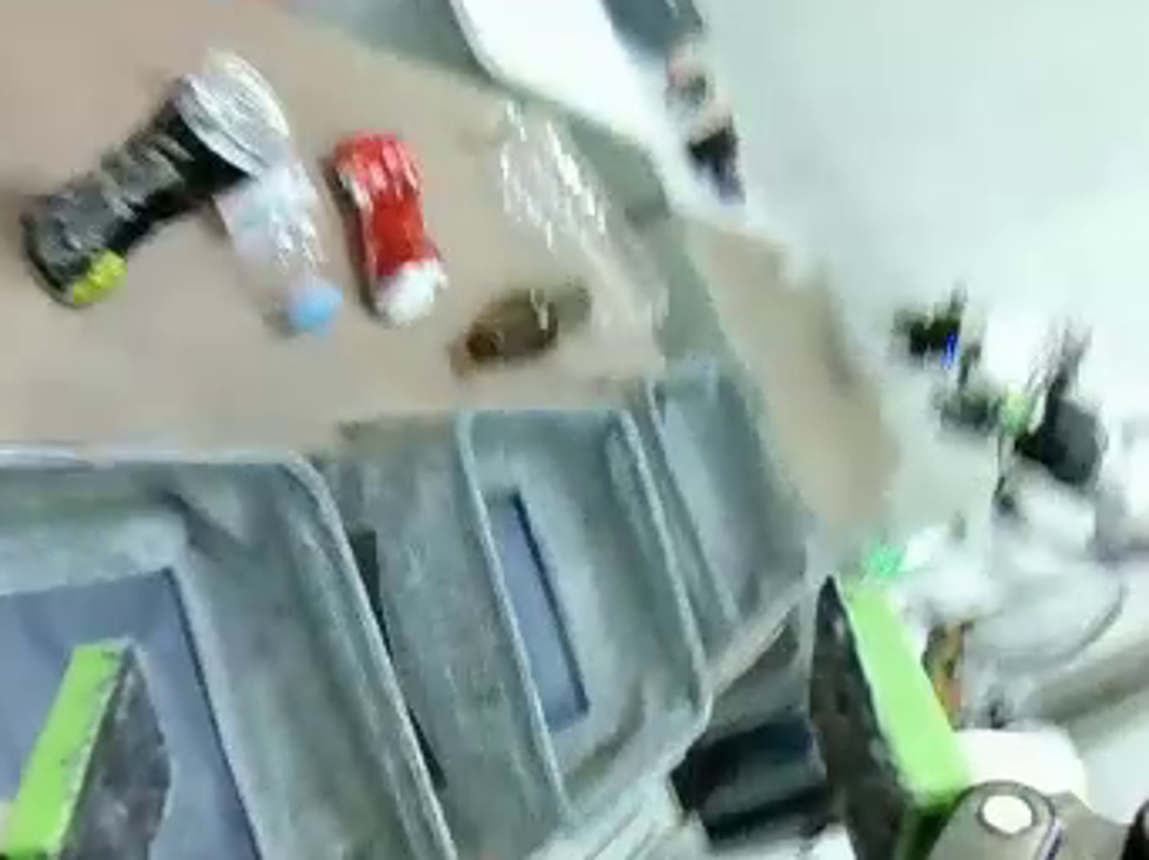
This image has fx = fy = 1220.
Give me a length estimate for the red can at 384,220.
131 mm
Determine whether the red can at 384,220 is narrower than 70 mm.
yes
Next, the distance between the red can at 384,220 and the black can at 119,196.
295 mm
